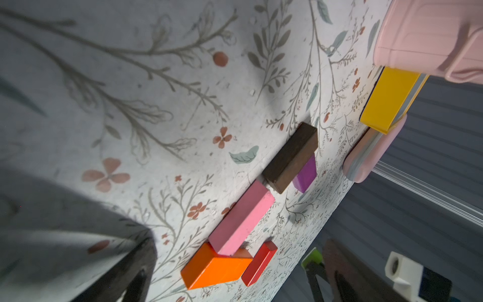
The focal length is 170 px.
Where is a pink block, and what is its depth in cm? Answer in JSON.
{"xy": [227, 238], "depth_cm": 13.1}
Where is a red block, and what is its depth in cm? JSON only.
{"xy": [267, 251], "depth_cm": 24.0}
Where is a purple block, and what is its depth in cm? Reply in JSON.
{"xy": [306, 176], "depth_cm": 18.8}
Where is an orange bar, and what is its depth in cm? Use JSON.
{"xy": [210, 268], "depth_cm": 13.1}
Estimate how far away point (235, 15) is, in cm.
7.2
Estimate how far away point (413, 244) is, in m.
0.59
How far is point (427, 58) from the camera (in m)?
0.16
